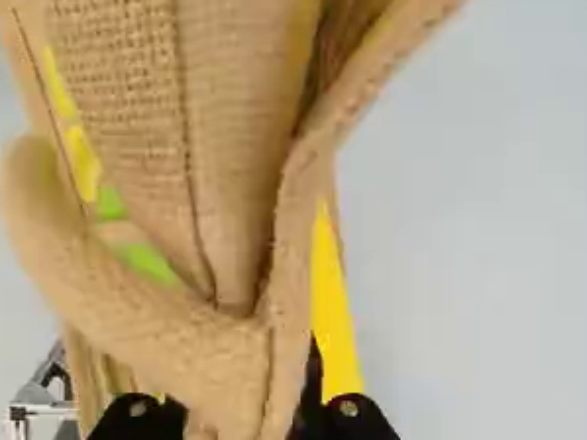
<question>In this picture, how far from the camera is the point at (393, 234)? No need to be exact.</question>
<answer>4 feet.</answer>
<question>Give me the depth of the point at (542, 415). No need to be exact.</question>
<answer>5 feet.</answer>
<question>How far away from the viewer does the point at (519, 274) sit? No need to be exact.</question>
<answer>5 feet.</answer>
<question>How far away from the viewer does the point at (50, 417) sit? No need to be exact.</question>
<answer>2 feet.</answer>
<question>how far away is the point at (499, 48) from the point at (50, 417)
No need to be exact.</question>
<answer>4 feet.</answer>
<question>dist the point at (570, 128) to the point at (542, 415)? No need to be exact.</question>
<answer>3 feet.</answer>
